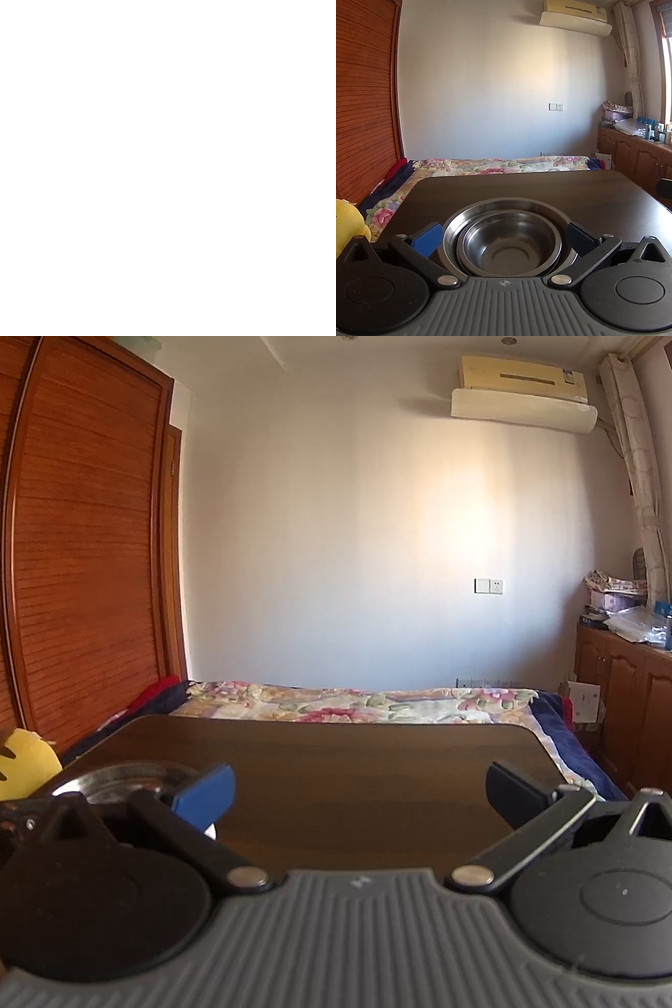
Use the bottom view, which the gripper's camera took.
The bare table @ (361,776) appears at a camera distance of 0.44 metres.
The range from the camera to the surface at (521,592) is 1.99 metres.
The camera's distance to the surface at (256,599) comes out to 2.31 metres.
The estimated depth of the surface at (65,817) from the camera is 0.07 metres.
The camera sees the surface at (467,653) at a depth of 2.13 metres.
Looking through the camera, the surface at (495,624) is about 2.06 metres away.
